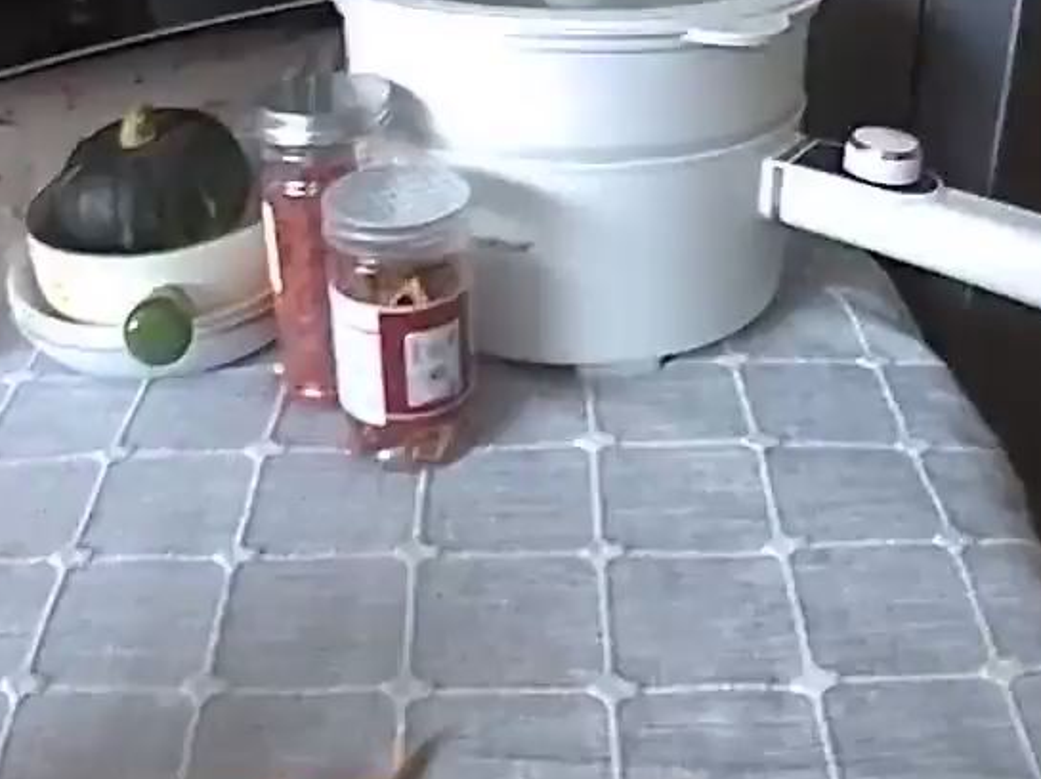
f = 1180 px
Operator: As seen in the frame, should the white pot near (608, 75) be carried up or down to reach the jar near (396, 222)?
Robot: down
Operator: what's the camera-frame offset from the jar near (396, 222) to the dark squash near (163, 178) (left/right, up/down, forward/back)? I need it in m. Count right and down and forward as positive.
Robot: [-0.13, -0.05, +0.09]
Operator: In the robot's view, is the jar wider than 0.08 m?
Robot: No.
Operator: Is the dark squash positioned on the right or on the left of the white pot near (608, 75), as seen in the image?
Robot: left
